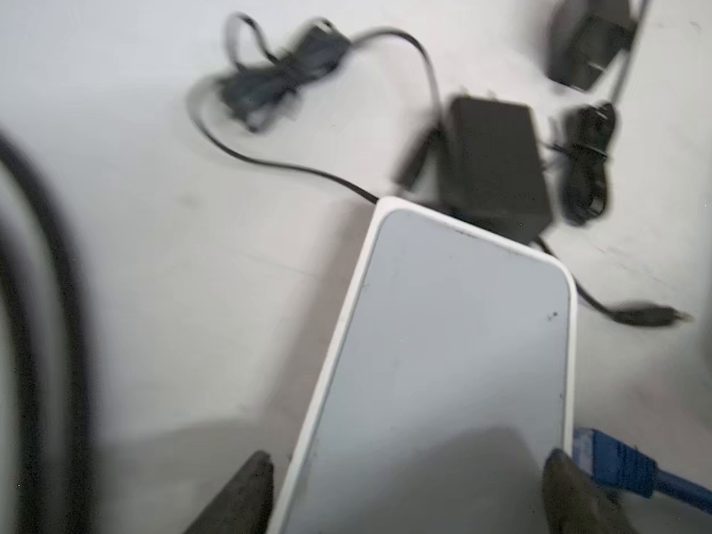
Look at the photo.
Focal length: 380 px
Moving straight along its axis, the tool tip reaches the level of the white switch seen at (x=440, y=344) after 0.021 m.
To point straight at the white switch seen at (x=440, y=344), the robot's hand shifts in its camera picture up.
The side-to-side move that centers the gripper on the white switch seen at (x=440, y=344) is 0.011 m right.
